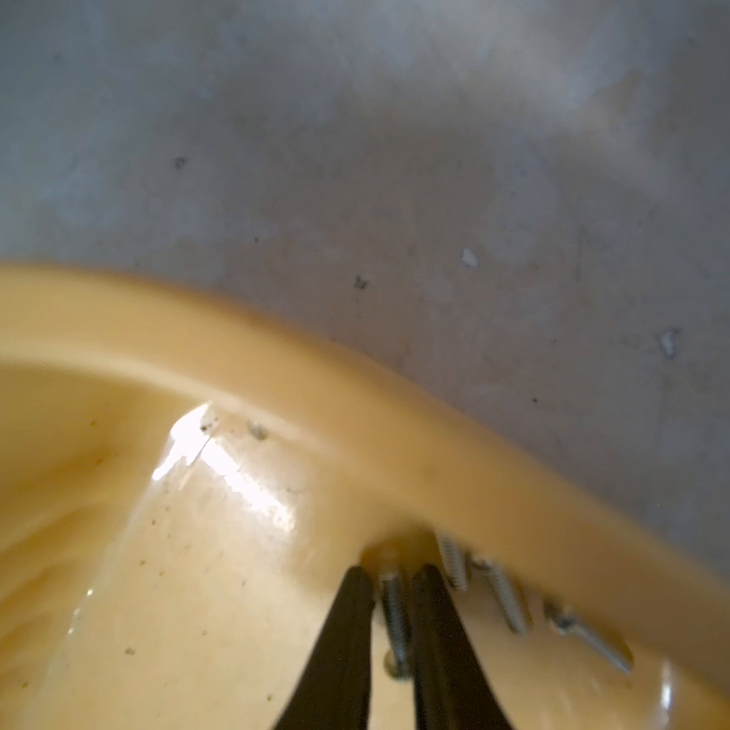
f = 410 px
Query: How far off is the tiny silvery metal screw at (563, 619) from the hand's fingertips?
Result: From the end effector fingertips to the tiny silvery metal screw at (563, 619) it is 3.8 centimeters.
